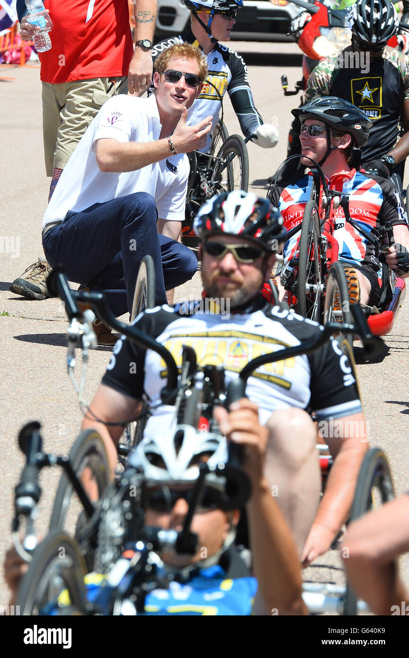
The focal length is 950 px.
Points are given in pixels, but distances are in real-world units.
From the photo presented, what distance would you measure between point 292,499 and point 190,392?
1.39 feet

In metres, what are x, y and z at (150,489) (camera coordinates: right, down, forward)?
(-0.14, 0.40, 2.37)

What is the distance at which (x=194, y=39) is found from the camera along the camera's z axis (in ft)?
25.2

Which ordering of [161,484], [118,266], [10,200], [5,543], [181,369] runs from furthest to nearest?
[10,200] > [118,266] > [5,543] > [181,369] > [161,484]

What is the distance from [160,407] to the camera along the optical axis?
2.87 m

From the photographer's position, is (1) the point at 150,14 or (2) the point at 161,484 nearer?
(2) the point at 161,484

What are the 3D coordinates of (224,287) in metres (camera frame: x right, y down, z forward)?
(0.06, -0.13, 2.98)

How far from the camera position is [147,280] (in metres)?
3.87

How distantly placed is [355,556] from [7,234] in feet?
21.7

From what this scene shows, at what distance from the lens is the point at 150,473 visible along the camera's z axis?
2.35 metres

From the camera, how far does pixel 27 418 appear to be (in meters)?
4.52

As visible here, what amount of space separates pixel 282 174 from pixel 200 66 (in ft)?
3.71

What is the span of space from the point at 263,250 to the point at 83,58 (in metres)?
3.59

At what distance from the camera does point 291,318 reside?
3.10m

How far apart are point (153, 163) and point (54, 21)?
1.75 metres

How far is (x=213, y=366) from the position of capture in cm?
271

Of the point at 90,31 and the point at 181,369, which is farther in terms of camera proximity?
the point at 90,31

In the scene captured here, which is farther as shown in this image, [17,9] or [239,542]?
[17,9]

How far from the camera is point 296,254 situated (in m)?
5.62

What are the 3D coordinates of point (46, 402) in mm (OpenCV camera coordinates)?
(-796, 369, 4770)

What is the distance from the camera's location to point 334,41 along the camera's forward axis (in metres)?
9.45

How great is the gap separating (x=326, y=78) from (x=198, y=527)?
533cm

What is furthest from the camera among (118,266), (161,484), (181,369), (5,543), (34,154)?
(34,154)
